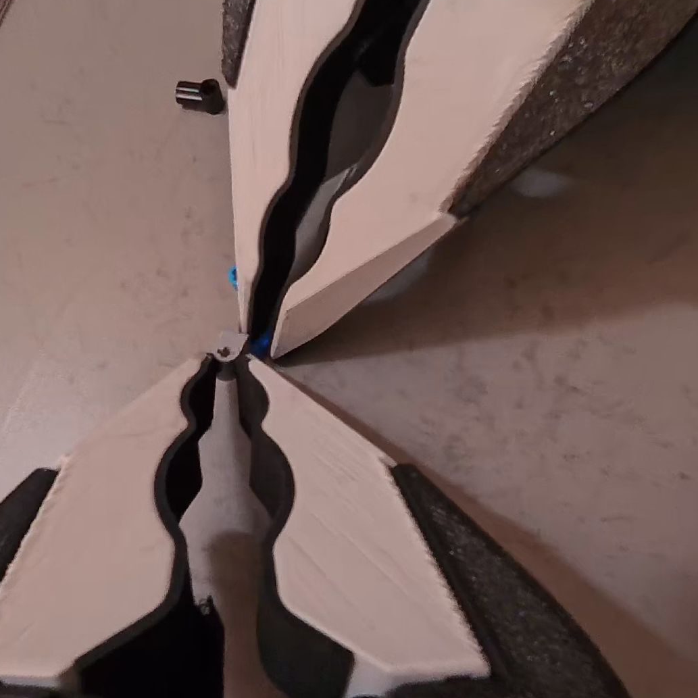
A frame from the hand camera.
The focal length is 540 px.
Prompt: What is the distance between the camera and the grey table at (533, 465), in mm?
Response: 157 millimetres, roughly.

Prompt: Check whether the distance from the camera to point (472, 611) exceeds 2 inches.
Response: yes

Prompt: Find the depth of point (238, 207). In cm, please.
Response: It's 14.2 centimetres away.

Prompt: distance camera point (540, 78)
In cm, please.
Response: Looks like 10.9 centimetres.

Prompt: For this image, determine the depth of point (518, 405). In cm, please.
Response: The depth is 16.3 centimetres.

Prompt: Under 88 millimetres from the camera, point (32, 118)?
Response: no

